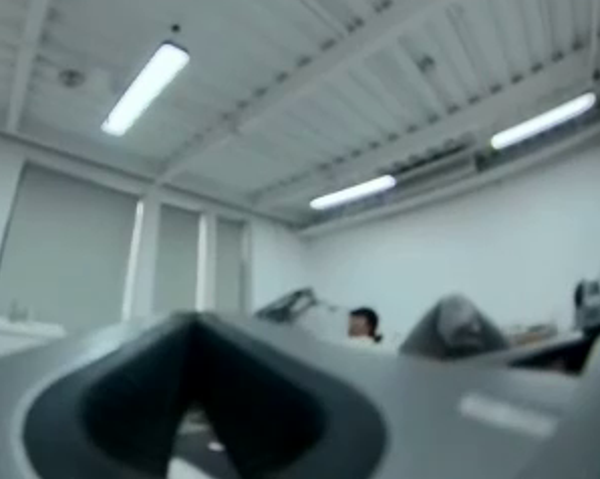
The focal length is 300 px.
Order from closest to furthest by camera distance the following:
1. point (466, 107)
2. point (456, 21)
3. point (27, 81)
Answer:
point (27, 81) < point (456, 21) < point (466, 107)

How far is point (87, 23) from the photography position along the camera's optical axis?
1298 mm

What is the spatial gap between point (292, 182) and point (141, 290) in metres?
2.485

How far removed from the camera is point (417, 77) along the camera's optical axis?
2.465m

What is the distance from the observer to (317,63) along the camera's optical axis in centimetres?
205.3

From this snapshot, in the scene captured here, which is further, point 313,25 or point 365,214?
point 365,214

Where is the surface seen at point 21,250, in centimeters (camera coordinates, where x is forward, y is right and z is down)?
(219.9, -268.5, 27.7)

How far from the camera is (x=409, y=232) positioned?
4812 millimetres

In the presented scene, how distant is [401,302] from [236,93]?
12.520 ft

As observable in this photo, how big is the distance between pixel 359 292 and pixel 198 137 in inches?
140.29

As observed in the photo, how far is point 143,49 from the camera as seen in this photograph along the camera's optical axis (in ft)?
5.439

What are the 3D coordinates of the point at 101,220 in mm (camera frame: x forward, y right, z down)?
(3005, -2258, -134)

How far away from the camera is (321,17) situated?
1.721m

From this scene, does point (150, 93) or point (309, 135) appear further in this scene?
point (309, 135)

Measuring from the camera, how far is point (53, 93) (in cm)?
183.6

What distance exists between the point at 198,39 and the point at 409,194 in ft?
11.660

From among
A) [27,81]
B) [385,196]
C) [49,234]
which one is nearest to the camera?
[27,81]

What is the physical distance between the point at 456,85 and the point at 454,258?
2453mm

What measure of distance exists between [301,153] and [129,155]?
208.2 centimetres

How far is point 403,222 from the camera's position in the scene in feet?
16.032

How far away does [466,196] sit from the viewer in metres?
4.351

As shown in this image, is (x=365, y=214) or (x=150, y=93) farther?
(x=365, y=214)

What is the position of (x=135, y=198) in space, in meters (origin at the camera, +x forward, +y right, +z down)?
(3.425, -2.050, -0.466)
